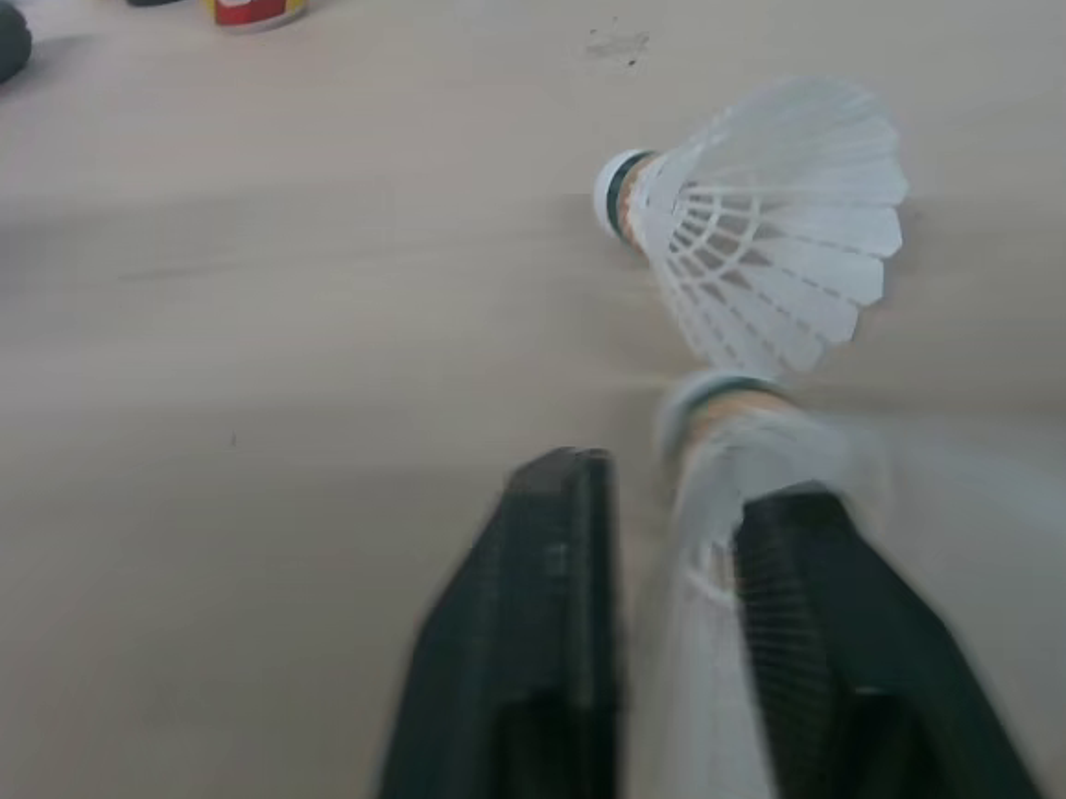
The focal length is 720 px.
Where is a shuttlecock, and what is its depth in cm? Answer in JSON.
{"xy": [764, 224], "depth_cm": 17.3}
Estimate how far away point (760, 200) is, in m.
0.173
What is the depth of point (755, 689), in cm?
7.9
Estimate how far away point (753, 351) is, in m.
0.168
